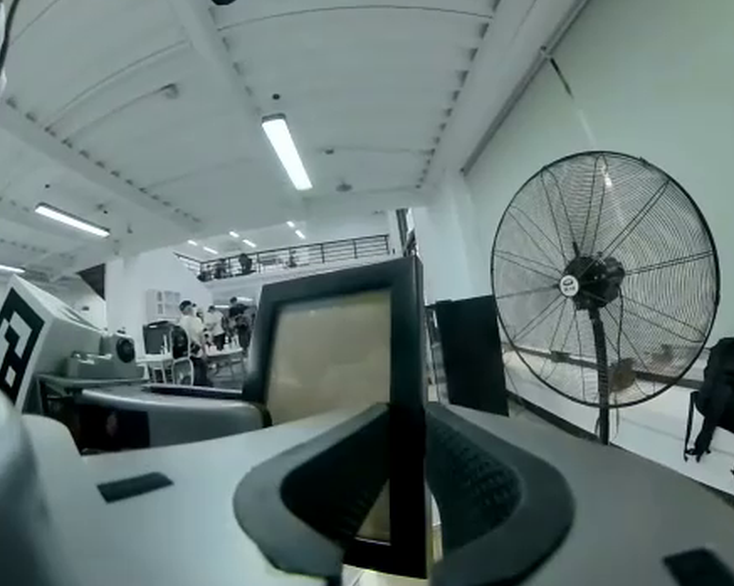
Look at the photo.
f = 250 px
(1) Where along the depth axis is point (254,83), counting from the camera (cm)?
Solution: Roughly 161.4 centimeters
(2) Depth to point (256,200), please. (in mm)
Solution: Roughly 3546 millimeters
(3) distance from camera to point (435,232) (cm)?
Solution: Roughly 350.2 centimeters
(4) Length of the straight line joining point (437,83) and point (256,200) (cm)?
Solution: Roughly 286.8 centimeters
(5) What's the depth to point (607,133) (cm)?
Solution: Roughly 84.6 centimeters
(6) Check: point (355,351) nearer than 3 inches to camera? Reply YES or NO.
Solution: NO
